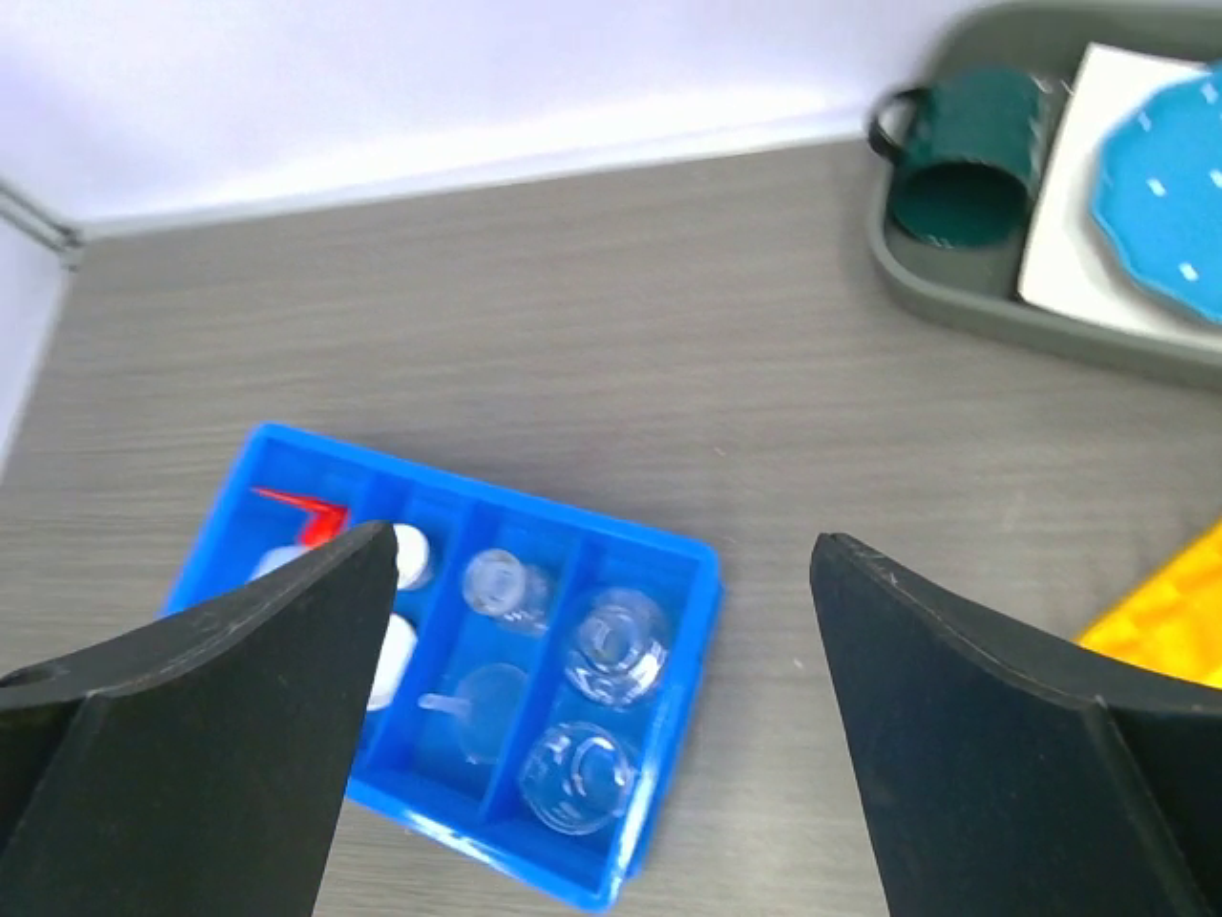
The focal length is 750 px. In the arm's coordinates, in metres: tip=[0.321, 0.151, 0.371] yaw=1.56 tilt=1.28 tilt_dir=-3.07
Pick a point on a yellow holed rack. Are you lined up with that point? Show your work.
Yellow holed rack: pixel (1167, 610)
Where the gripper would land if it went straight down: (755, 701)
Gap right in the image ≈ 0.234 m
Gap up in the image ≈ 0.043 m
Image right, in the arm's axes = (cos(yaw), sin(yaw)) = (cos(1.56), sin(1.56)) = (0.011, 1.000)
Image up, in the arm's axes = (-sin(yaw), cos(yaw)) = (-1.000, 0.011)
Move = gap right * image right + gap up * image up = 0.234 * (0.011, 1.000) + 0.043 * (-1.000, 0.011) = (-0.040, 0.234) m
Target = tip + move = (0.321, 0.151) + (-0.040, 0.234) = (0.281, 0.385) m
Length of the move = sqrt((-0.040)^2 + 0.234^2) = 0.237 m
Lined up (within 0.02 m)? 0.237 >= 0.02, so no
